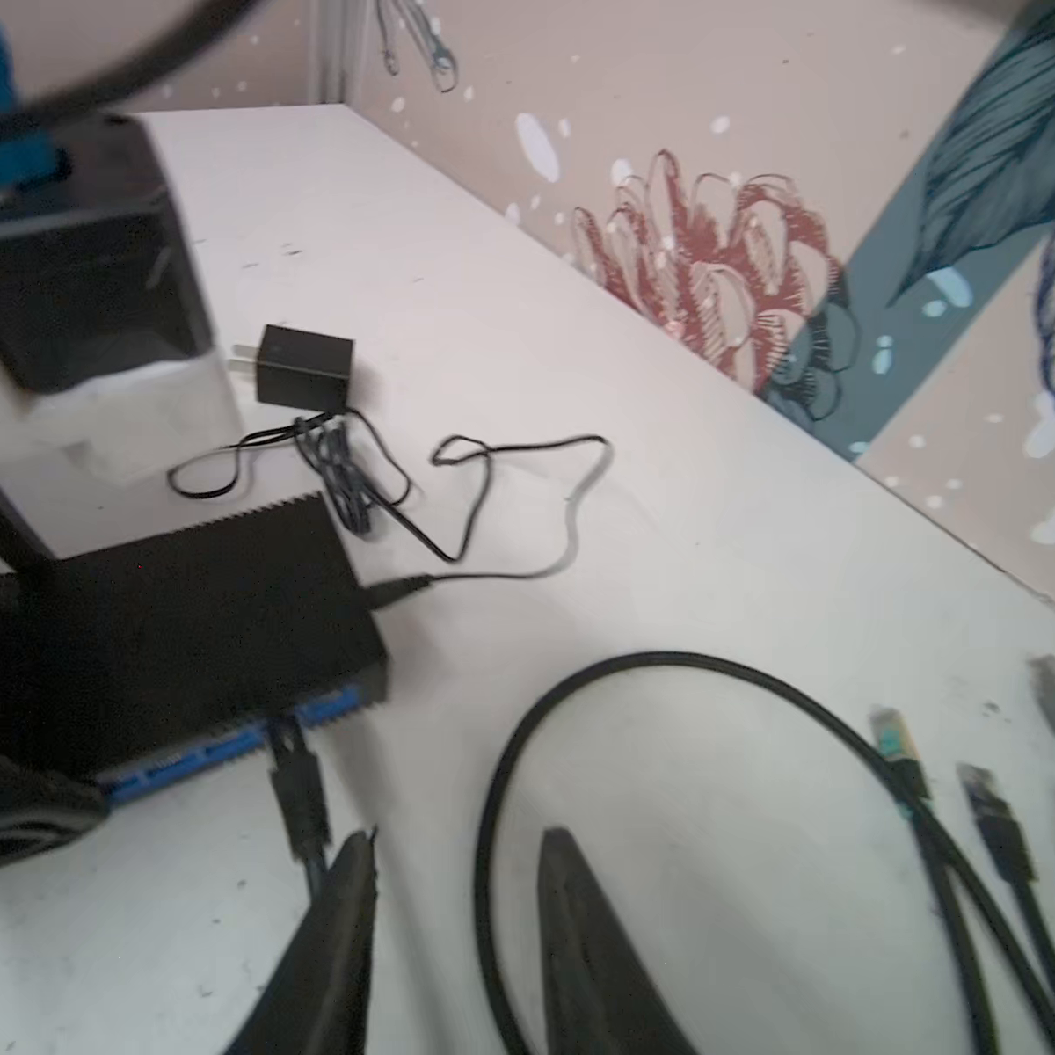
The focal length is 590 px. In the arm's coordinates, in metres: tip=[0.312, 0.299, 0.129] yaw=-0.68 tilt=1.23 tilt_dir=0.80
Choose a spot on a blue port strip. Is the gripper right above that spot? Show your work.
Blue port strip: pixel (205, 758)
Where the gripper would land: (356, 977)
Error right in the picture ~ -0.051 m
Error up in the picture ~ 0.040 m
Picture right, in the arm's axes = (cos(yaw), sin(yaw)) = (cos(-0.68), sin(-0.68)) = (0.778, -0.629)
Picture up, in the arm's axes = (-sin(yaw), cos(yaw)) = (0.629, 0.778)
Move = error right * picture right + error up * picture up = -0.051 * (0.778, -0.629) + 0.040 * (0.629, 0.778) = (-0.015, 0.063) m
Target = tip + move = (0.312, 0.299) + (-0.015, 0.063) = (0.297, 0.362) m
Length of the move = sqrt((-0.015)**2 + 0.063**2) = 0.065 m
Lined up (within 0.02 m)? 0.065 >= 0.02, so no
